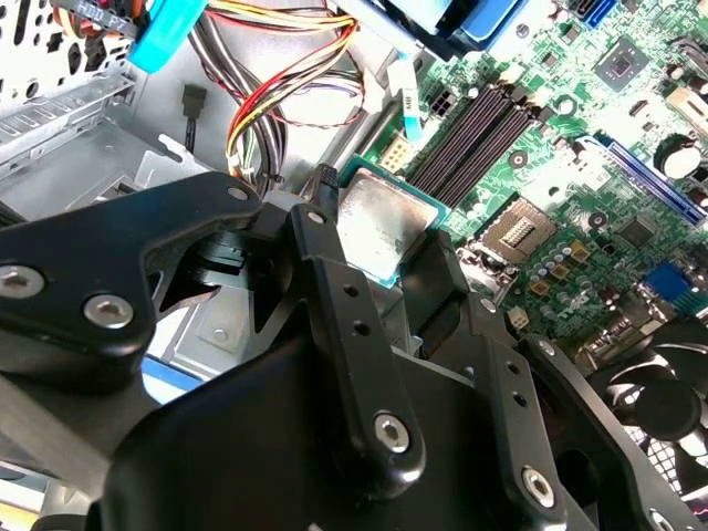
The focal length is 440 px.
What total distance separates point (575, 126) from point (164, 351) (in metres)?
0.255

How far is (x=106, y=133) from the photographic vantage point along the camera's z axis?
0.880 ft

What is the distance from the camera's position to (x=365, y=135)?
11.12 inches

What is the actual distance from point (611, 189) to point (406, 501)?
0.283 metres

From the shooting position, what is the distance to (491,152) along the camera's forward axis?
266mm

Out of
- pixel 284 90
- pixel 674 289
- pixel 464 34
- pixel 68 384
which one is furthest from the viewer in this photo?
pixel 674 289

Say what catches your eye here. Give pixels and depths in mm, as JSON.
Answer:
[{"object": "cpu", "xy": [379, 225], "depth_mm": 147}]

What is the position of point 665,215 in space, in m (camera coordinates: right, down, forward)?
(0.209, -0.032, 0.289)

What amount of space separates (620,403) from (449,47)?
0.905ft

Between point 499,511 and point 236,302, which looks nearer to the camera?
point 499,511

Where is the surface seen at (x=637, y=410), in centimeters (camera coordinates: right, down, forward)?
(17.6, 9.1, 26.7)

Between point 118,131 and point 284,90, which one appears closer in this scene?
point 284,90

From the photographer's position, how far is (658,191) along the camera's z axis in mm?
270

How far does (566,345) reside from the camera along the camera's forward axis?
35.3 cm

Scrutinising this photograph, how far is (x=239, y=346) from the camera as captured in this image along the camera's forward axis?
20.8 centimetres

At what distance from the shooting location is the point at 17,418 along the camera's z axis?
0.062 meters

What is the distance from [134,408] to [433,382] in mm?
54

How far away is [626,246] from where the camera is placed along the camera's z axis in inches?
11.97
